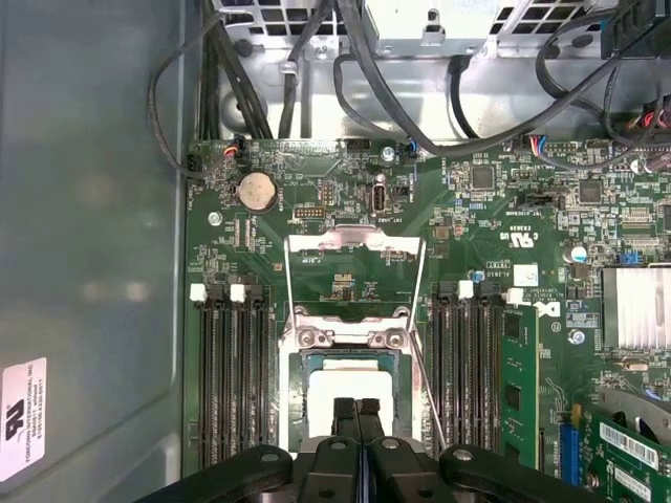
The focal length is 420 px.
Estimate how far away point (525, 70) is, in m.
0.24
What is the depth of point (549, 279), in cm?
22.2
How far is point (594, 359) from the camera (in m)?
0.22
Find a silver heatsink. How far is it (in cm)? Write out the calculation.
Location: (636, 293)
Edge pixels: (636, 268), (636, 348)
Span in pixels = 348 - 268 = 80 px
Physical span ≈ 4.1 cm
Distance from the camera = focal length · physical span / span in pixels = 420 · 4.1 / 80 = 21.5 cm
